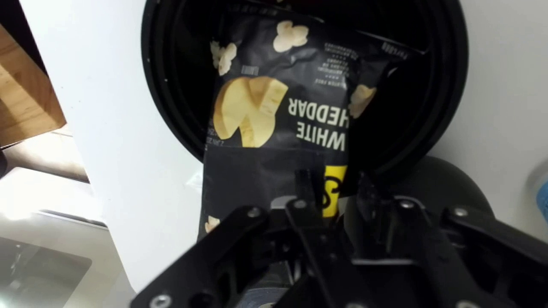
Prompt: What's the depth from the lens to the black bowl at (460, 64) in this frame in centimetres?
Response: 15.8 centimeters

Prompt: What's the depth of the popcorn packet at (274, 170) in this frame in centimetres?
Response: 17.5 centimeters

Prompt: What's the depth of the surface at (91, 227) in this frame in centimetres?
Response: 135.5 centimeters

